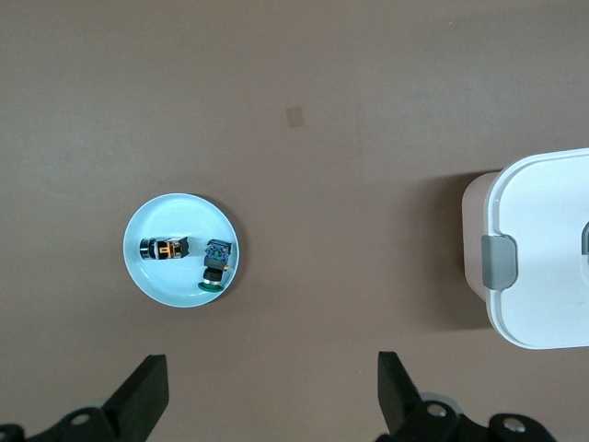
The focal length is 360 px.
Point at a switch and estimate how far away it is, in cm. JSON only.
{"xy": [164, 248], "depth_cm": 54.2}
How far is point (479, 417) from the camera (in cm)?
60.6
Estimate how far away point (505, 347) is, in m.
0.586
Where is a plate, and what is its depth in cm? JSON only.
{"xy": [152, 281], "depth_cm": 58.3}
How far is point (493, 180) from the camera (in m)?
0.414
